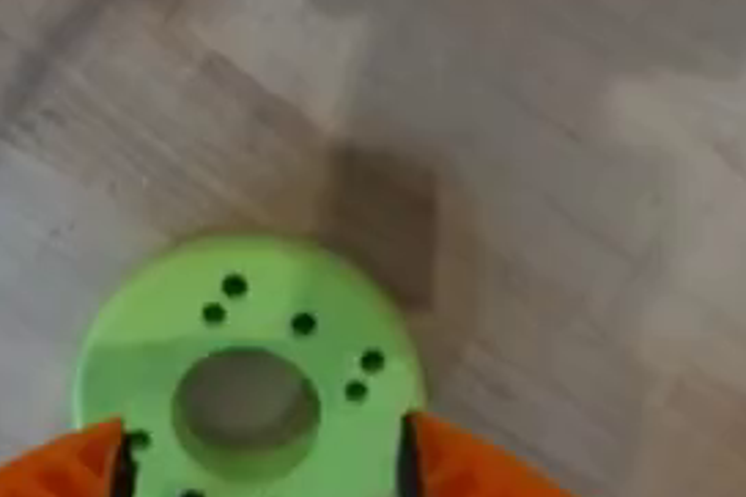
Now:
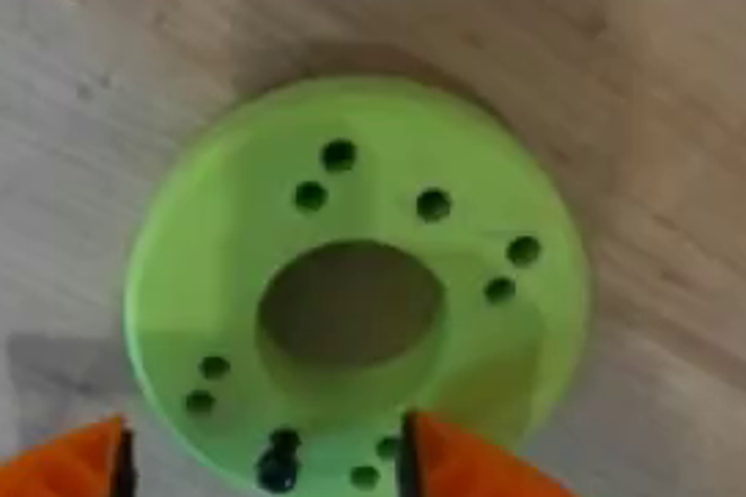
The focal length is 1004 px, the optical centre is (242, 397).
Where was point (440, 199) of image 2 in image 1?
[309, 320]
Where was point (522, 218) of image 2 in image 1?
[369, 338]
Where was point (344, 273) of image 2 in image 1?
[236, 377]
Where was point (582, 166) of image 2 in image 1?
[424, 306]
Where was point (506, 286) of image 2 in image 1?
[360, 388]
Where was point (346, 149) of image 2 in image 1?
[241, 281]
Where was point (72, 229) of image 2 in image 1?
[39, 332]
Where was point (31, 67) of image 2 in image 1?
[16, 211]
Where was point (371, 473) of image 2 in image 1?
out of view
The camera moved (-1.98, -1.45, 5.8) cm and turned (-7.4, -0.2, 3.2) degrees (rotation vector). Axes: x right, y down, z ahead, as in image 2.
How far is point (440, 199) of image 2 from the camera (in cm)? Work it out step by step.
Same point in image 1: (309, 320)
Lens distortion: small
Without the rotation = (309, 320) rotated by (7.4, 0.2, -3.2) degrees = (306, 184)
Parallax in x = 306 - 440 = -134 px
Pixels from centre = 306 - 242 = 64 px
Depth = (focal length · move right - pixels from centre · move ahead) / parallax = (1004 · (-1.98) - 64 · 5.8) / (-134) = (-1987.92 - 371.2) / (-134) = -2359.12 / (-134) = 17.6 cm
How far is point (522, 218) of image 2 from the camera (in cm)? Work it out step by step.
Same point in image 1: (369, 338)
Lens distortion: small
Without the rotation = (369, 338) rotated by (7.4, 0.2, -3.2) degrees = (367, 199)
Parallax in x = 367 - 522 = -155 px
Pixels from centre = 367 - 242 = 125 px
Depth = (focal length · move right - pixels from centre · move ahead) / parallax = (1004 · (-1.98) - 125 · 5.8) / (-155) = (-1987.92 - 725) / (-155) = -2712.92 / (-155) = 17.5 cm
